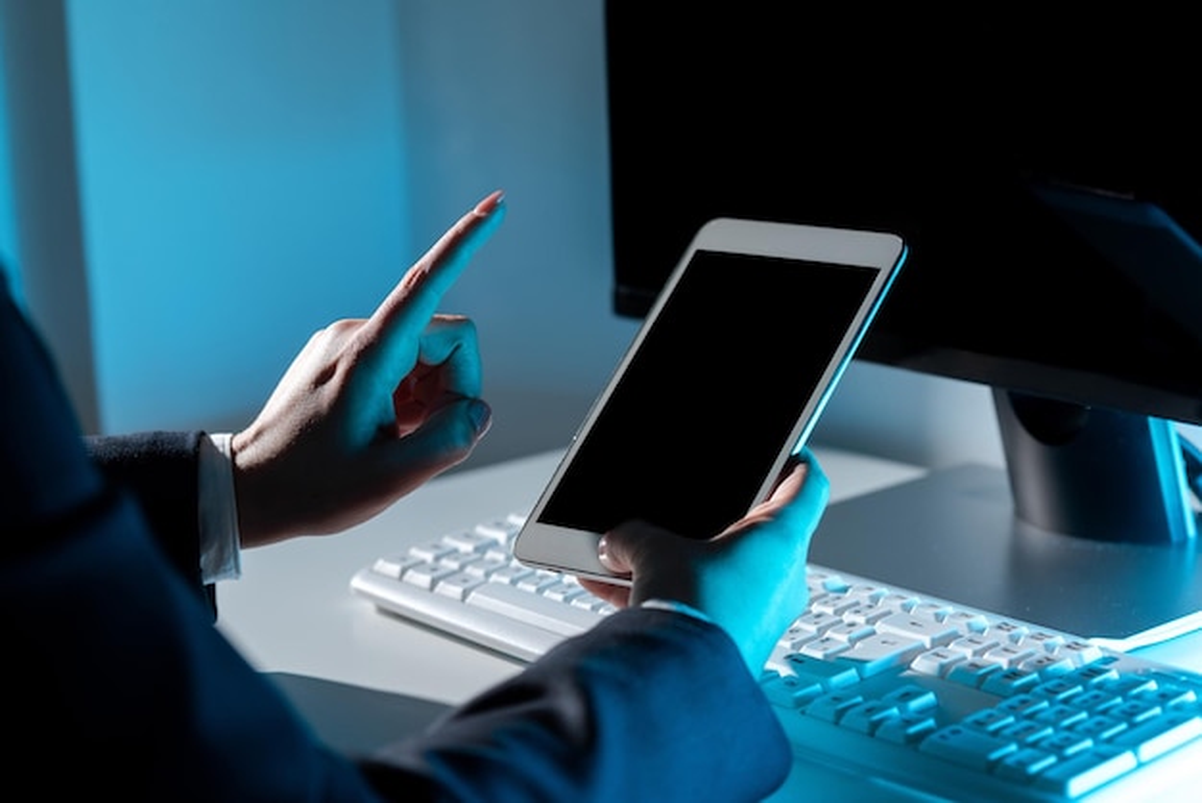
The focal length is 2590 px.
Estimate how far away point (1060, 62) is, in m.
1.207
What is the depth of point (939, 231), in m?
1.281
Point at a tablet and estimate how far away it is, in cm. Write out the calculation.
Location: (715, 387)
Endpoints: (550, 567), (853, 233)
Span in the image = sqrt((853 - 550)^2 + (567 - 233)^2) = 451 px
Real span ≈ 20.0 cm
Depth = focal length * real span / span in the image = 2590 * 20.0 / 451 = 114.9 cm
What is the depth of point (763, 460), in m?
1.113
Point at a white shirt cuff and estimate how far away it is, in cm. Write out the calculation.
Location: (217, 511)
Endpoints: (216, 435), (221, 579)
Span in the image = sqrt((221 - 216)^2 + (579 - 435)^2) = 144 px
Real span ≈ 6.7 cm
Depth = focal length * real span / span in the image = 2590 * 6.7 / 144 = 120.5 cm
